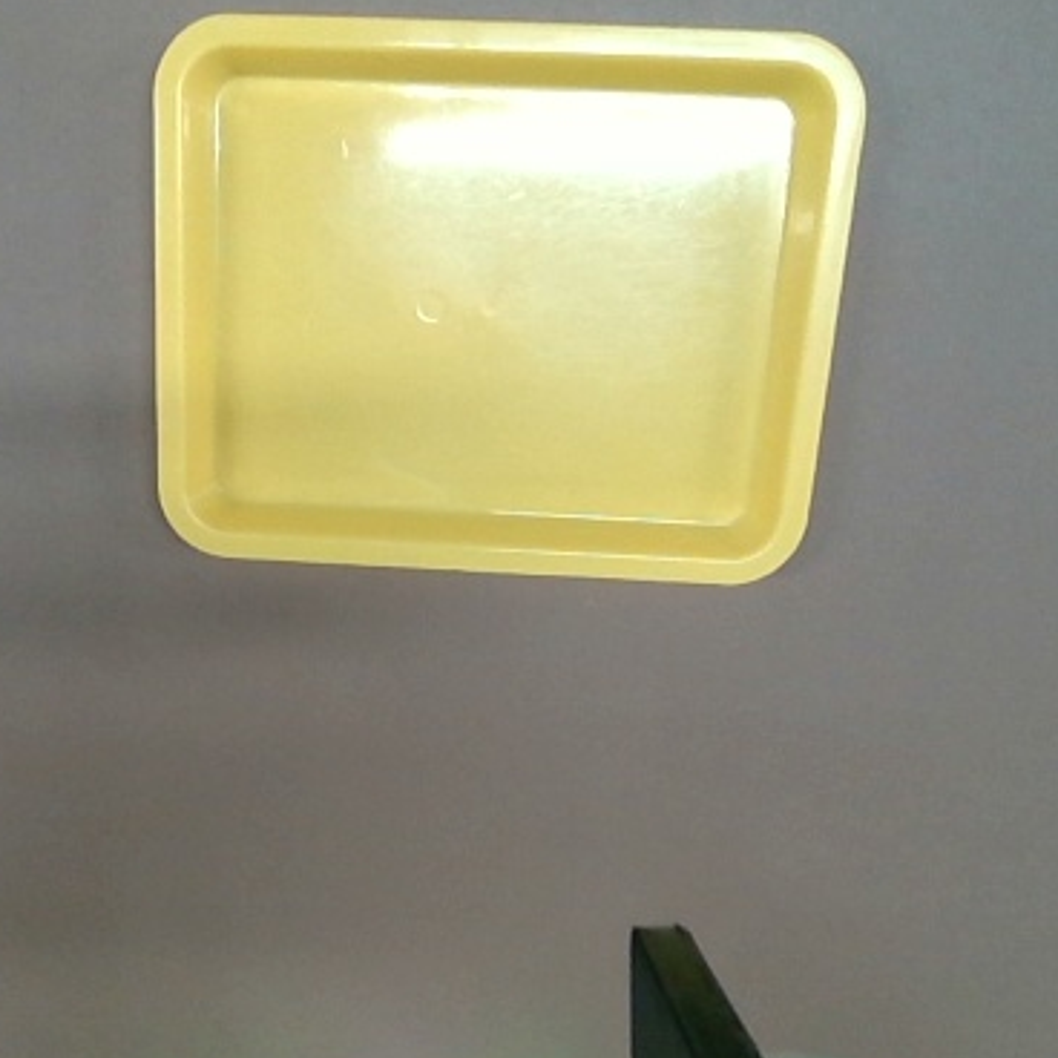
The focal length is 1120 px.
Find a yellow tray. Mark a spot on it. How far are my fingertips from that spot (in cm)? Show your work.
Where the fingertips would meet: at (304, 950), depth ≈ 16.4 cm
Yellow tray: at (501, 280), depth ≈ 56.2 cm
Ahead = object depth − fingertip depth = 56.2 − 16.4 = 39.8 cm
Right of the fingertips ≈ 7.3 cm
Down from the fingertips ≈ -19.3 cm
Straight-line distance = √(ahead² + right² + down²) = √(39.8² + 7.3² + (-19.3)²) = 44.8 cm
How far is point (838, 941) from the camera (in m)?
0.64
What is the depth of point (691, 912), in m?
0.64
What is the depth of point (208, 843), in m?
0.66
